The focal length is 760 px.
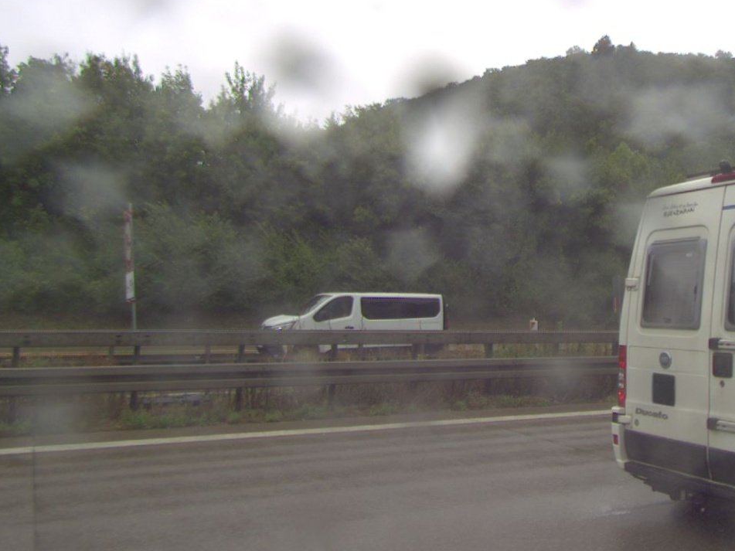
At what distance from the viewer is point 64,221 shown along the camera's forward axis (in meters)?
35.1

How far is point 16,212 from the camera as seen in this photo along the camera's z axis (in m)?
34.6

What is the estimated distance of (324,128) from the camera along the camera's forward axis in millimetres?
42029

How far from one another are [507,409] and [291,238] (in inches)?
1316

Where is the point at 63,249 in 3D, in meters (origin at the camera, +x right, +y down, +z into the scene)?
(-12.49, -1.03, 33.64)

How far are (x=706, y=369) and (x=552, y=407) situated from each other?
0.94 meters

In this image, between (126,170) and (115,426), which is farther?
(126,170)

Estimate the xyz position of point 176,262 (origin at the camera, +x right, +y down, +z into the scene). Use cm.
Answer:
(-786, -52, 3313)

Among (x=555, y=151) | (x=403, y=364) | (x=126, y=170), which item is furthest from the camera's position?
(x=555, y=151)

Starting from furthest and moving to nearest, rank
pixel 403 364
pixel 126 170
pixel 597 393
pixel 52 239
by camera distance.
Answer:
pixel 126 170, pixel 52 239, pixel 403 364, pixel 597 393

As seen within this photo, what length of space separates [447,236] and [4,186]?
22.2 m

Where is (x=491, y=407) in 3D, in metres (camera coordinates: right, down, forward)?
(0.78, 0.79, 4.64)

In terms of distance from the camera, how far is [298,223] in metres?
39.8

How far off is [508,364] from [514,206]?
134ft

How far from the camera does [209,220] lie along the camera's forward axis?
3554 cm

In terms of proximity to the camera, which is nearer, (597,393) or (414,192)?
(597,393)

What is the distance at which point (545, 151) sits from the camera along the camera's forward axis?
43.9 meters

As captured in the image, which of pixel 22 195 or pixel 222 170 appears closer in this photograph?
pixel 22 195

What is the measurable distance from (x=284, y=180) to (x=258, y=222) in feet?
10.7

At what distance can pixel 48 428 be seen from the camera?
27.4 ft

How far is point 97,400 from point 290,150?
1138 inches

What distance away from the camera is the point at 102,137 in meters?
35.7

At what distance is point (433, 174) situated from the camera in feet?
134
